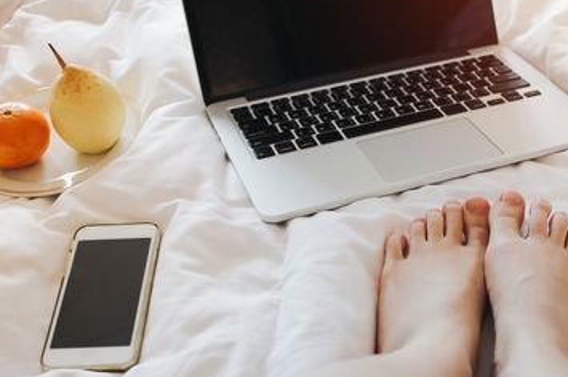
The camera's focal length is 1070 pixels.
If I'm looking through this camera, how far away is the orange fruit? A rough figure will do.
The depth is 92 cm.
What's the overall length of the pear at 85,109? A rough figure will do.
10 cm, roughly.
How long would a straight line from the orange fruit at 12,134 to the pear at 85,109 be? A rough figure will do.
Looks like 7 cm.
